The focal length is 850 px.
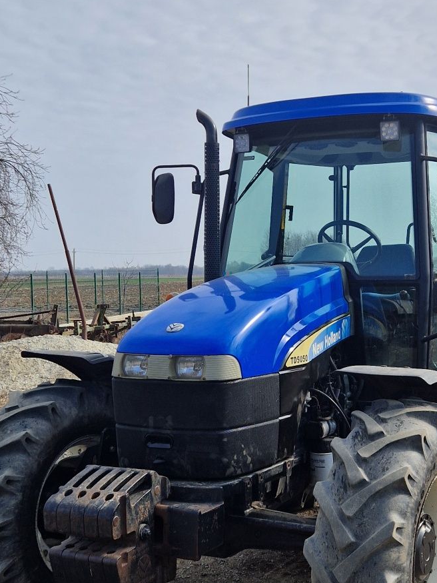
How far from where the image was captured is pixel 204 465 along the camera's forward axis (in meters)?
3.55

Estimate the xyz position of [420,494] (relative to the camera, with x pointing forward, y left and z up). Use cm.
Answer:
(311, -76, -76)

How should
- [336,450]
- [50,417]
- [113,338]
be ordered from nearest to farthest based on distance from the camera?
[336,450]
[50,417]
[113,338]

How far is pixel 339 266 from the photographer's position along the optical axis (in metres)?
4.36

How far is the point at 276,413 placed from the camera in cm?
371

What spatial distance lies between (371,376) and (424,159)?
53.5 inches

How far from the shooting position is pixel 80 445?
4367 millimetres

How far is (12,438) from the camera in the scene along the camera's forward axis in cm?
399

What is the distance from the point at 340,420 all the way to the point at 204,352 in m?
0.92

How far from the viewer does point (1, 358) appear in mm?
14139

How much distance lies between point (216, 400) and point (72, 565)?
2.74ft

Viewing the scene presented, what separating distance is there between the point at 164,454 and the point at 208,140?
1908mm

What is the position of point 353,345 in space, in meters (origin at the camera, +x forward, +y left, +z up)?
(4.44, -0.71, -0.29)

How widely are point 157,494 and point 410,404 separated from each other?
44.6 inches

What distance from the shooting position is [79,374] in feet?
15.0

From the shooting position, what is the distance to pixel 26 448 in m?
3.98

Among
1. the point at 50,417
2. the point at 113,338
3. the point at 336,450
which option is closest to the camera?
the point at 336,450

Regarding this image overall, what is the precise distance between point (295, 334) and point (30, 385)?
412 inches

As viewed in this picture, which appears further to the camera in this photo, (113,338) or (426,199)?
(113,338)

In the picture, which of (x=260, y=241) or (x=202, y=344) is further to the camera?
(x=260, y=241)

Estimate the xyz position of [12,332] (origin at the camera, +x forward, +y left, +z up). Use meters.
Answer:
(18.39, 4.29, -0.87)

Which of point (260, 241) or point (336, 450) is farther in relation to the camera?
point (260, 241)

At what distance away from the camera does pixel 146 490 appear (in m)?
3.38
